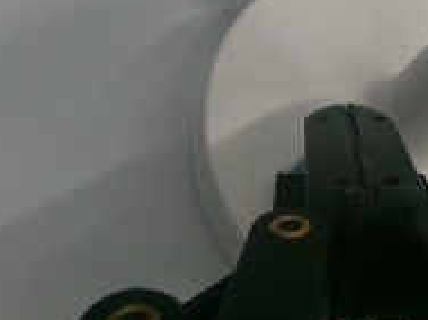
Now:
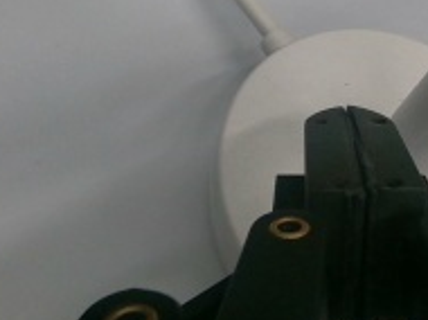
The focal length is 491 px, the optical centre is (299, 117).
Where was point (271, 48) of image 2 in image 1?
out of view
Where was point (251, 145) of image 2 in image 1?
[240, 107]
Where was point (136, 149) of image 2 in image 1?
[106, 111]
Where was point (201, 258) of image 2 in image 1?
[189, 229]
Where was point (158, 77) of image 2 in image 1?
[125, 26]
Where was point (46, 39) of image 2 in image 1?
out of view
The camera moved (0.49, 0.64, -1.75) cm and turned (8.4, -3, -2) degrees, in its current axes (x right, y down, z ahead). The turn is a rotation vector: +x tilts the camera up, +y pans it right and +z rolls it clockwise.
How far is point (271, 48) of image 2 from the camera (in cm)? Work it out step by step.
Same point in image 1: out of view, so can't triangulate
Estimated depth ≈ 16.5 cm
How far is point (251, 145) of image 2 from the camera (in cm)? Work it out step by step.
Same point in image 1: (240, 107)
Lens distortion: small
Corrected for the turn = (240, 107) rotated by (-8.4, 3, 2) degrees = (265, 178)
Parallax in y = 178 - 145 = 33 px
Pixels from centre = 178 - 117 = 61 px
Depth = (focal length × move down - pixels from centre × move ahead) / parallax = (491 × 0.64 - 61 × (-1.75)) / 33 = (314.24 - (-106.75)) / 33 = 420.99 / 33 = 12.8 cm
